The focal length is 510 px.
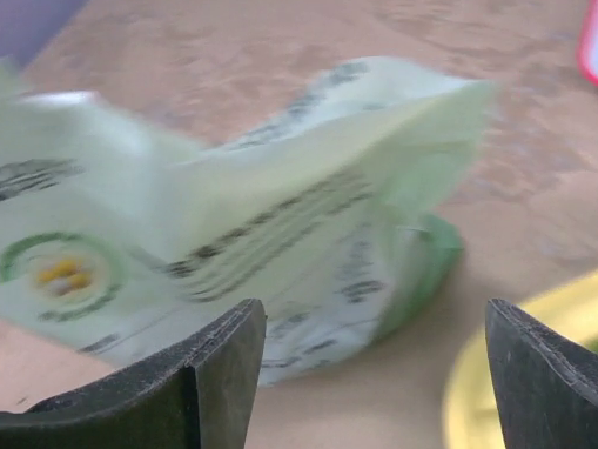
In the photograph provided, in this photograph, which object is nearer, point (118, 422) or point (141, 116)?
point (118, 422)

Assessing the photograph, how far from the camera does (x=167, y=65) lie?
586mm

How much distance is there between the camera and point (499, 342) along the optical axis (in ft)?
0.423

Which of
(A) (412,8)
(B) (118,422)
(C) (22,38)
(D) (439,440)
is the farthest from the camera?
(C) (22,38)

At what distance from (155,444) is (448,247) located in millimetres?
319

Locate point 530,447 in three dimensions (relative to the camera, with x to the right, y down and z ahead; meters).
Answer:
(0.050, 0.048, 0.101)

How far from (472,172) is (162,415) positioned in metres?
0.363

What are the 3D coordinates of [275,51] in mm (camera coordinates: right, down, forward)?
(-21, -177, 544)

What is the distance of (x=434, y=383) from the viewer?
33.2 centimetres

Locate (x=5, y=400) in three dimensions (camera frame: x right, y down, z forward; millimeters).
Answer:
(-234, 143, 442)

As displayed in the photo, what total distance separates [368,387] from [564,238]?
179 millimetres

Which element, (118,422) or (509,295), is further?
(509,295)

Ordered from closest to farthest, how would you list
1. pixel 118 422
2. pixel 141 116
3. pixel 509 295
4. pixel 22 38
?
1. pixel 118 422
2. pixel 509 295
3. pixel 141 116
4. pixel 22 38

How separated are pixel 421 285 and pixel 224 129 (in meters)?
0.264

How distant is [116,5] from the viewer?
672 millimetres

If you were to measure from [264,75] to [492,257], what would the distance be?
0.298m

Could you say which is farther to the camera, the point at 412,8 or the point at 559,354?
the point at 412,8

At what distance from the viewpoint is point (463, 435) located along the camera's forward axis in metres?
0.235

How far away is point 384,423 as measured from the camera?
331 millimetres

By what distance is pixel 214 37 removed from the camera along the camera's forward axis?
0.585 m

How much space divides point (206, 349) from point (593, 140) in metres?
0.382

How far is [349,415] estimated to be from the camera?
34.2cm

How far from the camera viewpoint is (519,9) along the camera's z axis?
468mm
